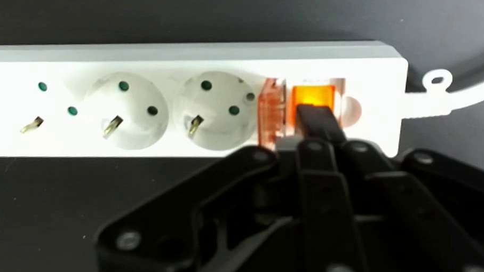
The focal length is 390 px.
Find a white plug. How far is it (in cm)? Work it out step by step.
Position in the image: (215, 107)
Endpoints: (215, 71), (215, 150)
Size in pixels = 150 - 71 = 79 px
True size ≈ 3.7 cm
Depth = focal length × true size / size in pixels = 390 × 3.7 / 79 = 18.3 cm
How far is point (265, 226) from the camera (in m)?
0.12
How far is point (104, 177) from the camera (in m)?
0.24
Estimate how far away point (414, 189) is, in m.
0.10
